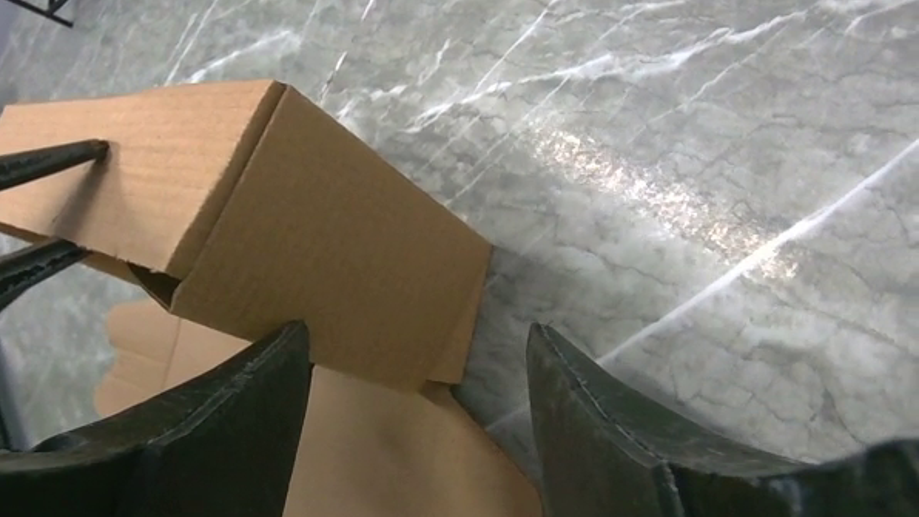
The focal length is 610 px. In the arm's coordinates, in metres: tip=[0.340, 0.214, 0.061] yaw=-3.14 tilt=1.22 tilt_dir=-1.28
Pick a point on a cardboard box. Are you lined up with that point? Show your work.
Cardboard box: pixel (256, 218)
Going straight down, the gripper lands at: (518, 353)
Error right in the picture ≈ -0.011 m
Error up in the picture ≈ 0.023 m
Picture right, in the arm's axes = (cos(yaw), sin(yaw)) = (cos(-3.14), sin(-3.14)) = (-1.000, -0.002)
Picture up, in the arm's axes = (-sin(yaw), cos(yaw)) = (0.002, -1.000)
Move = error right × picture right + error up × picture up = -0.011 × (-1.000, -0.002) + 0.023 × (0.002, -1.000) = (0.011, -0.023) m
New position = tip + move = (0.340, 0.214) + (0.011, -0.023) = (0.351, 0.191) m
Length of the move = √(0.011² + (-0.023)²) = 0.025 m
Lined up (within 0.02 m)? 0.025 ≥ 0.02, so no
